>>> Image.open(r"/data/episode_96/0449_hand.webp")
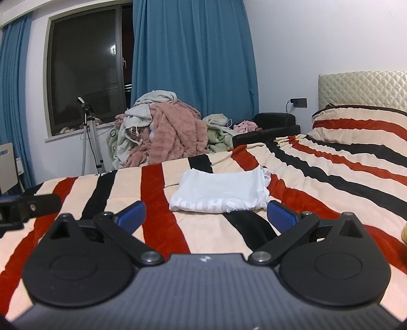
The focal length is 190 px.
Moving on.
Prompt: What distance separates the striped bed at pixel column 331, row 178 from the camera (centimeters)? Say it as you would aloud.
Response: Fifty-three centimetres.

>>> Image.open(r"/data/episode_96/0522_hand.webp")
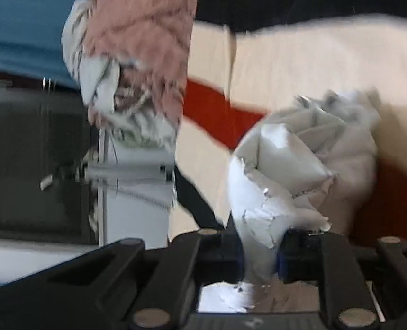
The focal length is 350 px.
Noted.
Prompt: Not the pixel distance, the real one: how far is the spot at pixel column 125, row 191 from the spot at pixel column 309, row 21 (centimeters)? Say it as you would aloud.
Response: One hundred fifty centimetres.

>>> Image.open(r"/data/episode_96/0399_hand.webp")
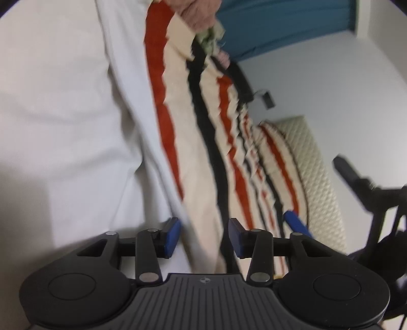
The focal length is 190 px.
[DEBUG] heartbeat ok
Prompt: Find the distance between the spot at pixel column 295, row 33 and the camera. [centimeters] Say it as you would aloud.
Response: One hundred forty-three centimetres.

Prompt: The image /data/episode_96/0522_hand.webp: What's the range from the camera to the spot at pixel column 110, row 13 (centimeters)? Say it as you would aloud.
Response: One hundred eighteen centimetres.

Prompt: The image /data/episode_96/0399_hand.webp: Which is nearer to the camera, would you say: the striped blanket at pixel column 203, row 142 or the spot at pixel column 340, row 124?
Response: The striped blanket at pixel column 203, row 142.

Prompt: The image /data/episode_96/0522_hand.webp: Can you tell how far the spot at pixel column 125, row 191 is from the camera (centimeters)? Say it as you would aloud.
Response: One hundred seventy-four centimetres.

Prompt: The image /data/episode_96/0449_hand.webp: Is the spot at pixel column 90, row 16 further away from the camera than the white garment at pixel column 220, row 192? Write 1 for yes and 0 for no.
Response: 1

